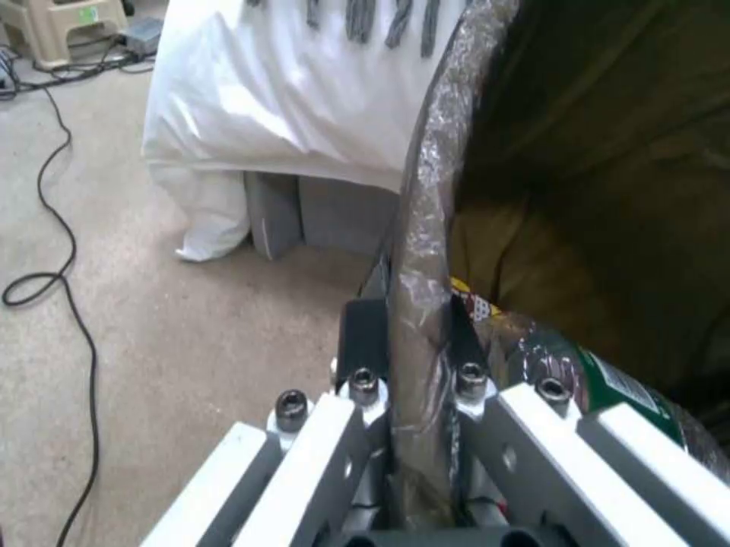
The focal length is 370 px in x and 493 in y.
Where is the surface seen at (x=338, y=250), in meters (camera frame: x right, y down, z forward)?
(-0.060, -0.040, 0.864)

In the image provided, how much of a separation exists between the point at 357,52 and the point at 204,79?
0.851 ft

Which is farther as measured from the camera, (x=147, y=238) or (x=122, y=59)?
(x=122, y=59)

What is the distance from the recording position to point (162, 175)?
733 millimetres

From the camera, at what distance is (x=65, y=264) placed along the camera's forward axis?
0.810 meters

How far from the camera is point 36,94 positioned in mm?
1294

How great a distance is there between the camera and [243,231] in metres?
0.814

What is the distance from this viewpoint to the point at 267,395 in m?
0.634

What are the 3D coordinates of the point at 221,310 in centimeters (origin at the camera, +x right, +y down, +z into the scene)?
(-28.3, 5.5, 74.6)

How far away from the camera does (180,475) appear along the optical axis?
21.70 inches

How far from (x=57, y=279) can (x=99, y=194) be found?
9.79 inches

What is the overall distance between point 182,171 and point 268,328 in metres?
0.280

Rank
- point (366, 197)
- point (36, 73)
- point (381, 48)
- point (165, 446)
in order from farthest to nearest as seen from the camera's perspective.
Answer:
1. point (36, 73)
2. point (366, 197)
3. point (165, 446)
4. point (381, 48)

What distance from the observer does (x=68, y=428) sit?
590 millimetres

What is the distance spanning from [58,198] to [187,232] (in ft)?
1.335

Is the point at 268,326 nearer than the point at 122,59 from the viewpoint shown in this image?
Yes

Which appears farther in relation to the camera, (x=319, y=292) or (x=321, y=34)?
(x=319, y=292)

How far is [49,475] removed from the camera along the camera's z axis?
1.789 ft

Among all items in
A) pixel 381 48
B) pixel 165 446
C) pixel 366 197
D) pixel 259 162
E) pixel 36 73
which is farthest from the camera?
pixel 36 73

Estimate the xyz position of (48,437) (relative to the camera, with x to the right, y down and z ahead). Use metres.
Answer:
(-0.489, 0.192, 0.578)

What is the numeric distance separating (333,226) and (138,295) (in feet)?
1.356

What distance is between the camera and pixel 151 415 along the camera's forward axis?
608 millimetres

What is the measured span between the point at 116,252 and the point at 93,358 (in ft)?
0.778
